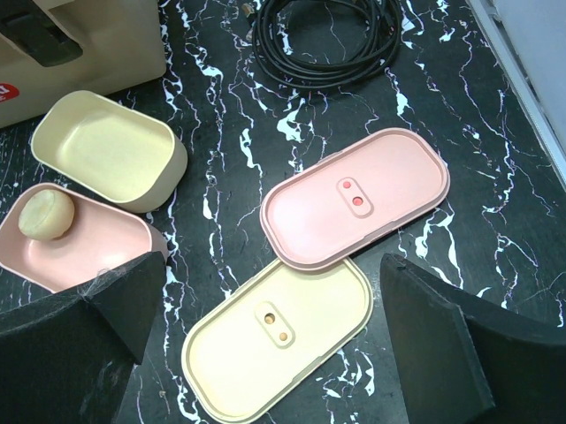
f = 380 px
### Suppose a hand presses on the camera-view left side of the pink lid and shoves it sideways; will the pink lid go away from the gripper or toward the gripper?
away from the gripper

### Which side should I shove the pink lid from, right or left, so it slides out of the frame across the closer side edge?
left

